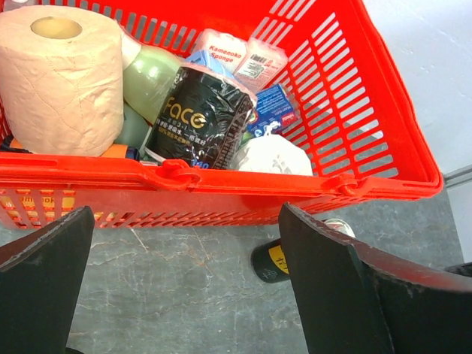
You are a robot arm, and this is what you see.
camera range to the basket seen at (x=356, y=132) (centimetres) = 42
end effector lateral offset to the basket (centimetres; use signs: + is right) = 22
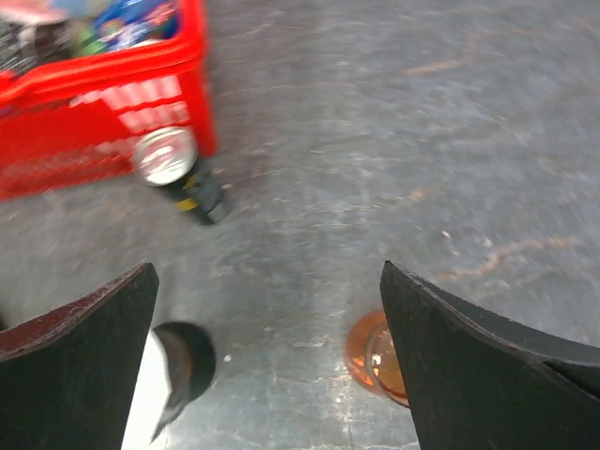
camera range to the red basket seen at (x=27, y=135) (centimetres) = 36
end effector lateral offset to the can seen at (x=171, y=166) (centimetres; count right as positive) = -9
